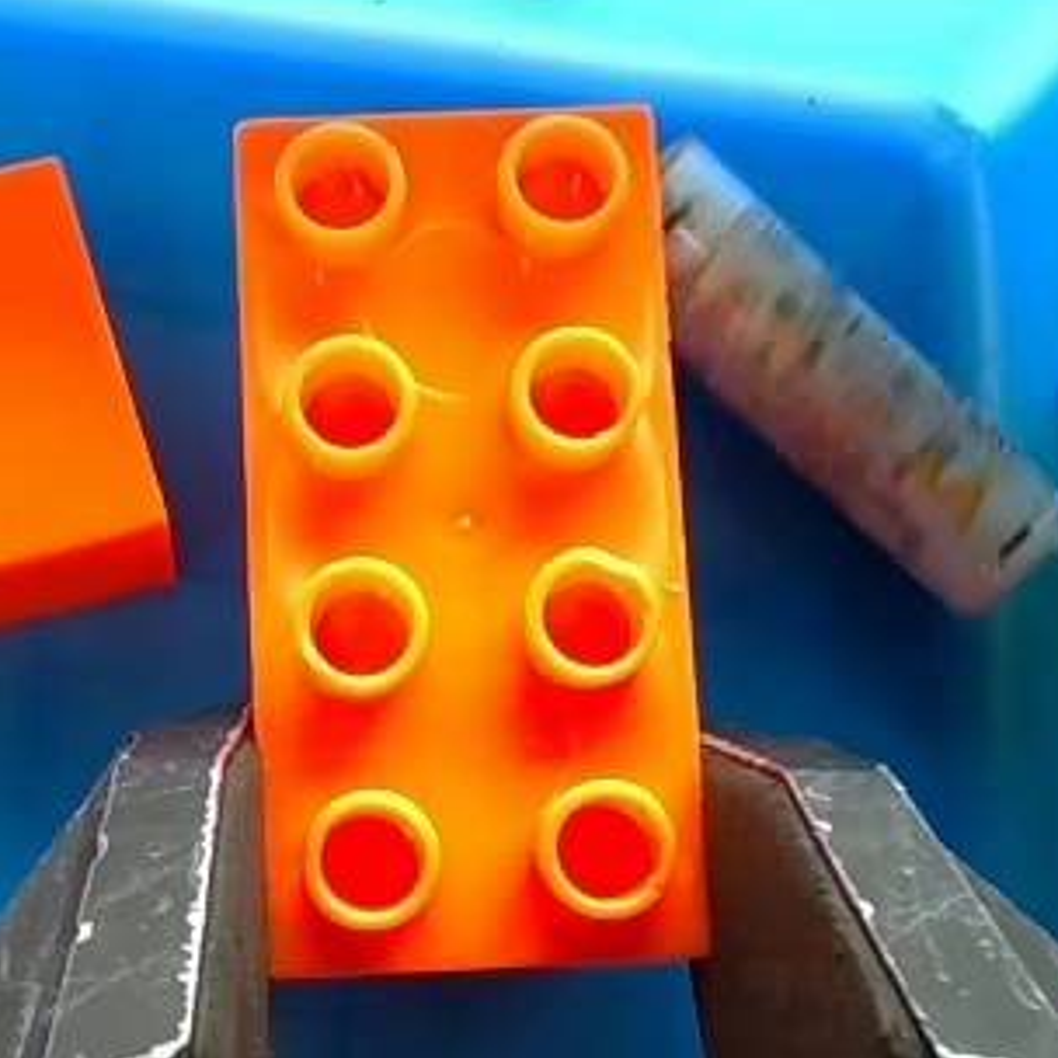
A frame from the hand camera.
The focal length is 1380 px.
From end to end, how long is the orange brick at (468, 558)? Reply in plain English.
The estimated length of the orange brick at (468, 558) is 2.3 inches.
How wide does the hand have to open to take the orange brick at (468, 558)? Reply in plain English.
The width of the orange brick at (468, 558) is 1.2 inches.
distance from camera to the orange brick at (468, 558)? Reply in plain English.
Measured from the camera, the orange brick at (468, 558) is 3.7 inches away.
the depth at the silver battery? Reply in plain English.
In camera coordinates, the silver battery has a depth of 4.8 inches.
